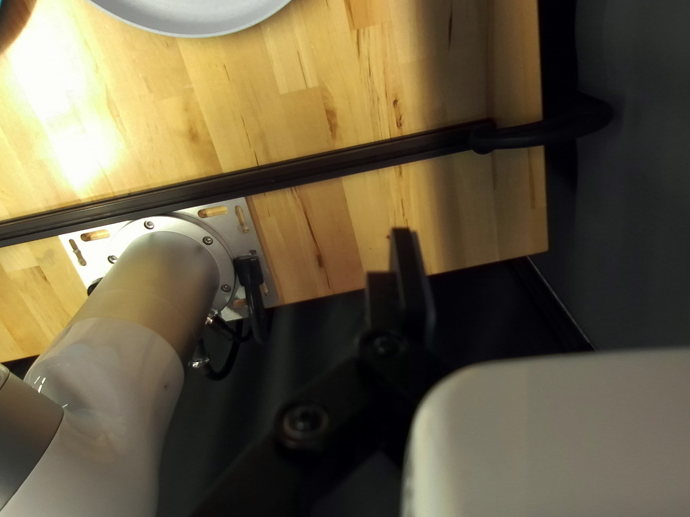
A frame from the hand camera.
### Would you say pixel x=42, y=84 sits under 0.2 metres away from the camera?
No

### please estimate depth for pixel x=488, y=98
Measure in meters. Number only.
0.446

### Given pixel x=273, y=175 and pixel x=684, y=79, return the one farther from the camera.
pixel x=273, y=175

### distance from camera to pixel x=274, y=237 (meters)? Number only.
0.508

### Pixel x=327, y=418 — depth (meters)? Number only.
0.093

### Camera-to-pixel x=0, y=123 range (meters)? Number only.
0.448

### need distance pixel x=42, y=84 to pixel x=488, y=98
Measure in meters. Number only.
0.383

